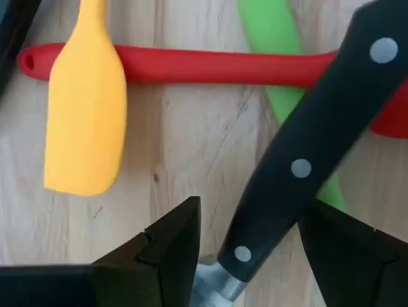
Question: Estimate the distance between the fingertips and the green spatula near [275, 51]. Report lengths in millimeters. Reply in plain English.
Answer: Straight-line range from the fingertips to the green spatula near [275, 51]: 58 mm.

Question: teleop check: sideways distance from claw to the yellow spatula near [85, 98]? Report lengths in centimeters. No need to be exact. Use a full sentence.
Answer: Laterally, the yellow spatula near [85, 98] lies away from the gripper tips by 6 cm to the left.

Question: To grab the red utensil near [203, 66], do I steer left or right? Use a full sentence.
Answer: Compared with the jaws, the red utensil near [203, 66] is off to the left.

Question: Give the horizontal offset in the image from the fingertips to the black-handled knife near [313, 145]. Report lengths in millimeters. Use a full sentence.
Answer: The arm's lateral step to align the jaws with the black-handled knife near [313, 145] is 15 mm to the right.

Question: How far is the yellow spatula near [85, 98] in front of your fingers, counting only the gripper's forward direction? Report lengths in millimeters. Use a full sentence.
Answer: Looking down the gripper's axis, the fingertips are behind the yellow spatula near [85, 98] by 8 mm.

